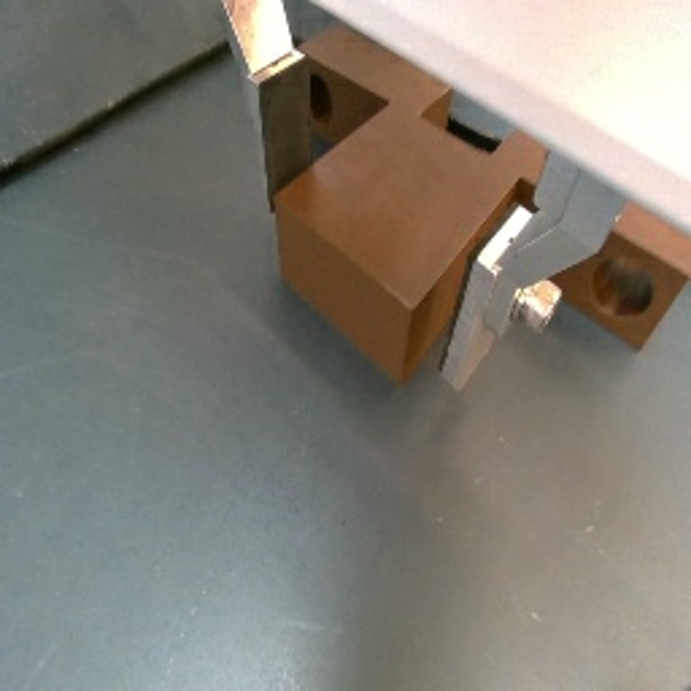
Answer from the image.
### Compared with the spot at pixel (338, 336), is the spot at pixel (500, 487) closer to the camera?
yep

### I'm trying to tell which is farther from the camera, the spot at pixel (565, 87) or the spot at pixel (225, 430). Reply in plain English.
Looks like the spot at pixel (225, 430).

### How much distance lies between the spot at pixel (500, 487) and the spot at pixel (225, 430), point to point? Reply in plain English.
Close to 88 mm.

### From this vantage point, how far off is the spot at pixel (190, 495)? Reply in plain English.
It's roughly 127 mm from the lens.

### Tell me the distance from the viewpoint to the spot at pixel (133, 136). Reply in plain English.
Approximately 221 mm.

